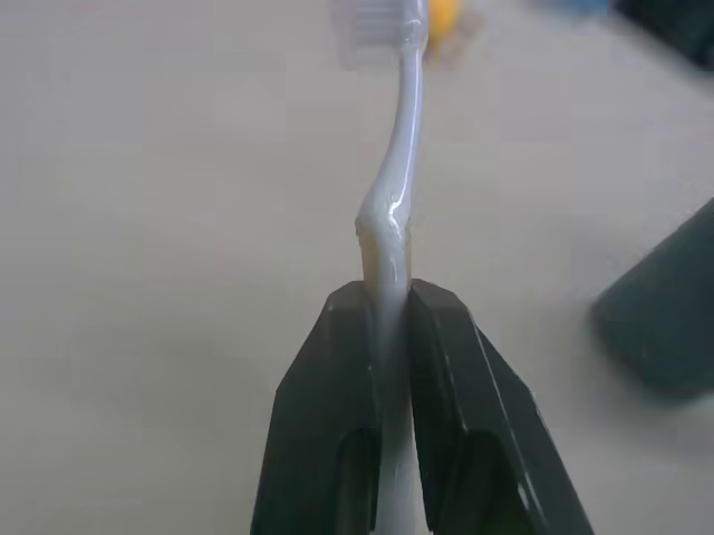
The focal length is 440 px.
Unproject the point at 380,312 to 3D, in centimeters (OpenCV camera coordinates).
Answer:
(0.5, 0.8, 8.5)

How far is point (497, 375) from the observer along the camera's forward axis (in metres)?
0.064

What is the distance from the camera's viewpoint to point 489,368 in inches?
2.56

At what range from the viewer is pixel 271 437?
5.9 cm

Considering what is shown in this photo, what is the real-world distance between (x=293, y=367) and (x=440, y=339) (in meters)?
0.023

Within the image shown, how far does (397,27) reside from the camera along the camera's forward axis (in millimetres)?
115

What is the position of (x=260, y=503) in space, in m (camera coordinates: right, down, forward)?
(-0.012, 0.029, 0.054)

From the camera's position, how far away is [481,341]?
0.070m

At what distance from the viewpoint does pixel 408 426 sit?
0.275 ft

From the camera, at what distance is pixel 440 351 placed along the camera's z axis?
0.067m

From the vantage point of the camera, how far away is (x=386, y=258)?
89 millimetres

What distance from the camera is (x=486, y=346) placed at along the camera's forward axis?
0.230 feet

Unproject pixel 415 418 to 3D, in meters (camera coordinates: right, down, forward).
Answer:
(0.010, 0.026, 0.075)

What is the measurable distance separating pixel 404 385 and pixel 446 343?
0.019 m
